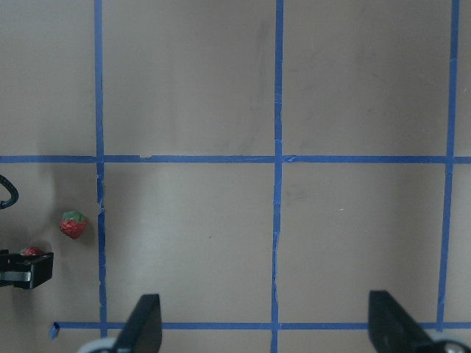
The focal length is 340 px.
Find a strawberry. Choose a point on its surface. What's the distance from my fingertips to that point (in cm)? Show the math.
Where the fingertips would meet: pixel (262, 300), depth ~ 16.0 cm
Strawberry: pixel (72, 223), depth ~ 44.2 cm
Ahead = object depth - fingertip depth = 44.2 - 16.0 = 28.2 cm
Right of the fingertips ~ -22.5 cm
Down from the fingertips ~ 0.2 cm
Total distance = sqrt(ahead**2 + right**2 + down**2) = sqrt(28.2**2 + (-22.5)**2 + 0.2**2) = 36.1 cm
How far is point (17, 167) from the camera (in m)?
0.46
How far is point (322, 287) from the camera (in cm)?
47.9
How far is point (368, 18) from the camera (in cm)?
45.2
